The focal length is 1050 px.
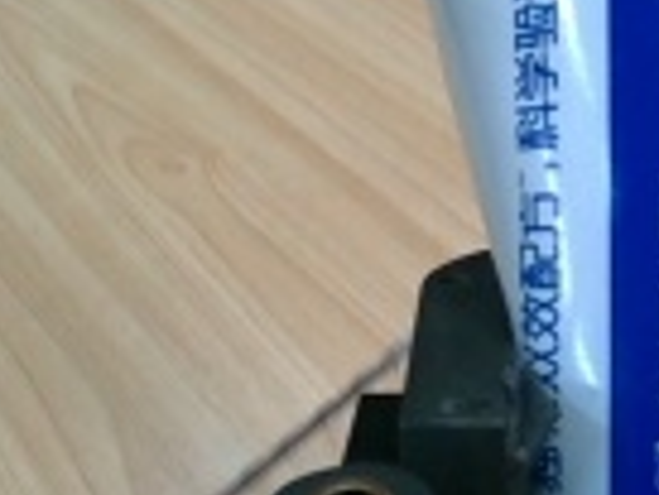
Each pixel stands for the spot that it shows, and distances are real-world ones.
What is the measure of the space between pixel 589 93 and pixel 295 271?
0.235 metres

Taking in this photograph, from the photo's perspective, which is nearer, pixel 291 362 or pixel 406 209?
pixel 291 362

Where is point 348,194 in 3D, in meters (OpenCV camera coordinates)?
(0.007, -0.016, 0.328)

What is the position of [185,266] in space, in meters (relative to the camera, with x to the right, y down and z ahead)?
(-0.041, 0.006, 0.318)

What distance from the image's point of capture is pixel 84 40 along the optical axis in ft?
1.341

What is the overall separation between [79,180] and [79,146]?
0.055ft

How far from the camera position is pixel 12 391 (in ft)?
0.975

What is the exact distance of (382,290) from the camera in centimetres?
29.9

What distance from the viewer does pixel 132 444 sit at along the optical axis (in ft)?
0.910

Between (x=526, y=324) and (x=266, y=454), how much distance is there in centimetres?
19.4

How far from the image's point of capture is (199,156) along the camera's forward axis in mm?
352

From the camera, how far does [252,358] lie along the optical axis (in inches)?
11.42

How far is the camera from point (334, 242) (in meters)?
0.315

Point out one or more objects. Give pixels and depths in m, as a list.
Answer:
- toothpaste tube (632, 151): 0.077 m

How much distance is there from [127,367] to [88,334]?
18 millimetres

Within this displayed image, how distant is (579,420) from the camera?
8.0 cm

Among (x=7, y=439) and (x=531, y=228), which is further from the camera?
(x=7, y=439)
